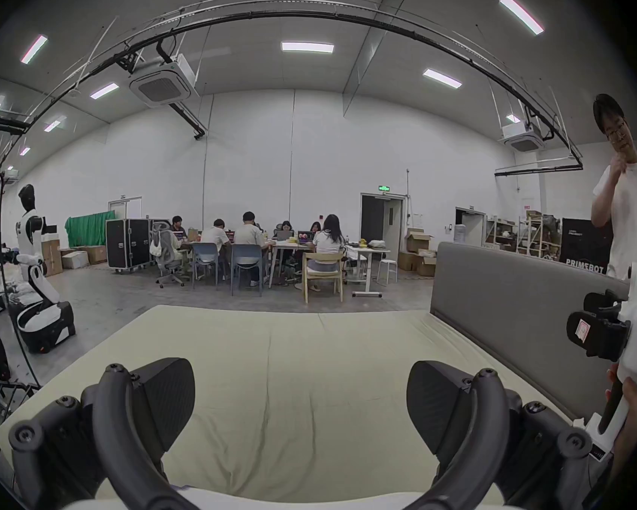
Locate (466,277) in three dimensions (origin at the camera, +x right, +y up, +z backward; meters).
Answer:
(0.860, -0.122, -1.052)

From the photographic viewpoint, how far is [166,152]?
503.7 cm

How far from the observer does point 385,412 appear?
0.538 metres

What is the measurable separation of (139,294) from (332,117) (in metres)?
6.561

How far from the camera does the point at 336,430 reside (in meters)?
0.470

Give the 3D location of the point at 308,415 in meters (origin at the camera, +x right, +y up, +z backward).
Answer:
(-0.023, -0.484, -0.528)

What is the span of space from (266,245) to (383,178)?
4.534 meters

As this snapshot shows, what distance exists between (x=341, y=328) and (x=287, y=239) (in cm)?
333.2

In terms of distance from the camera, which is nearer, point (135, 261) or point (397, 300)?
point (397, 300)

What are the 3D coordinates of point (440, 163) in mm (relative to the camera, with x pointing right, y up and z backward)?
(4240, 3167, -6233)

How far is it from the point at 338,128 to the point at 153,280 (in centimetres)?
623.8

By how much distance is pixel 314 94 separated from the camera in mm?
5434

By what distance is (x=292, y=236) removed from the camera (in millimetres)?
4315

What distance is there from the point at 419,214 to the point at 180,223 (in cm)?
679.5

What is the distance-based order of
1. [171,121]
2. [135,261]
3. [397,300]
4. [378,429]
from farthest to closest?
[171,121] > [135,261] > [397,300] > [378,429]

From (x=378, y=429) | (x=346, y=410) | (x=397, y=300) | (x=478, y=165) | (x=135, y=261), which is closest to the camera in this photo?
(x=378, y=429)

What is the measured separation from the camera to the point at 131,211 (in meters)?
5.099

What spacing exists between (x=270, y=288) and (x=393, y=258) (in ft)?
15.447

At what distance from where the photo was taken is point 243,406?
0.528 meters

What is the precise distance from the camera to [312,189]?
5850 mm

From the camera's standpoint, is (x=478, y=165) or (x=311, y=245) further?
(x=478, y=165)

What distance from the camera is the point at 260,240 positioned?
3110 millimetres

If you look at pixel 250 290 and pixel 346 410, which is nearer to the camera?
pixel 346 410
